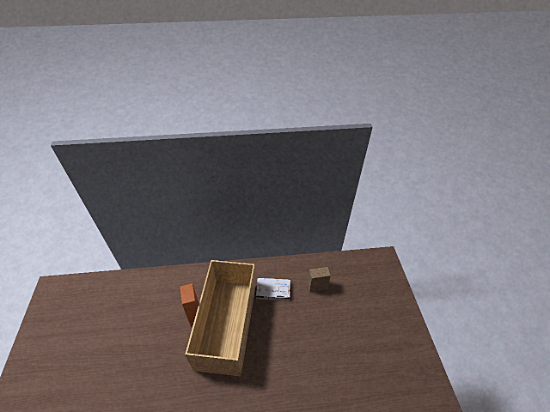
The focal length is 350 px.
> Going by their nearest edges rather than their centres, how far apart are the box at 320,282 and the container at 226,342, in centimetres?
12.7
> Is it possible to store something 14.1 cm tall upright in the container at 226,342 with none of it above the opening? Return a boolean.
false
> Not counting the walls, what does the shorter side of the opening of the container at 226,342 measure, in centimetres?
9.5
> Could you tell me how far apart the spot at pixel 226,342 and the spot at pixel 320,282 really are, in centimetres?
25.0
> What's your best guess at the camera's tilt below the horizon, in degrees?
47
